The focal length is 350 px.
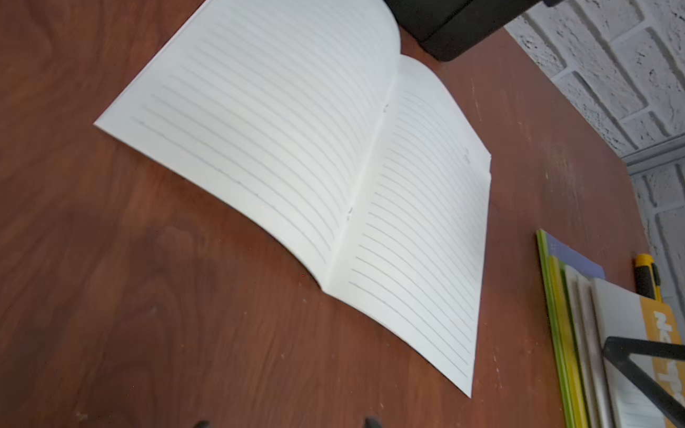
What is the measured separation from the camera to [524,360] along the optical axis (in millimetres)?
316

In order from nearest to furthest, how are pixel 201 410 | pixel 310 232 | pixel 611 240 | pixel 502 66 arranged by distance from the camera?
pixel 201 410 → pixel 310 232 → pixel 502 66 → pixel 611 240

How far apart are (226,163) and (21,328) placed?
4.30 inches

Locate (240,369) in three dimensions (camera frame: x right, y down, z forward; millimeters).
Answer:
(-48, 68, 156)

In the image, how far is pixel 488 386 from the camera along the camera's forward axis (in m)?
0.273

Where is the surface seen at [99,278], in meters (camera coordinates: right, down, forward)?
(-0.099, 0.024, 0.129)

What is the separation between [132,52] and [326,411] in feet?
0.651

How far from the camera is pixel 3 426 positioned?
98mm

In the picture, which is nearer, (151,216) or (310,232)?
(151,216)

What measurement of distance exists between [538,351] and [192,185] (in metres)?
0.324

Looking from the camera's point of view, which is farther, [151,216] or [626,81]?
[626,81]

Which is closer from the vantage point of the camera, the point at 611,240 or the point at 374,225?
the point at 374,225

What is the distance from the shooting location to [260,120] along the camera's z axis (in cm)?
20.4

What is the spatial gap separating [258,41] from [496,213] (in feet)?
0.857

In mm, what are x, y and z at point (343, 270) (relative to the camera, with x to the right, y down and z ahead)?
(-1, 32, 212)

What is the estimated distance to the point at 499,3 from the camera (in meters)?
0.318

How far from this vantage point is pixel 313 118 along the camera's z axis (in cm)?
23.1

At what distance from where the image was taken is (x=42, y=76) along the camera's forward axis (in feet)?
0.452

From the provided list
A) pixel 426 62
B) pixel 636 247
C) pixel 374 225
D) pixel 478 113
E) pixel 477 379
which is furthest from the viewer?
pixel 636 247

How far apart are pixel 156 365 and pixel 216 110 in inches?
4.88

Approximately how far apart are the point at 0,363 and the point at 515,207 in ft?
1.355

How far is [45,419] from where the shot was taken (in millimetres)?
105

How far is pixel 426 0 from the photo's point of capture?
0.322 meters
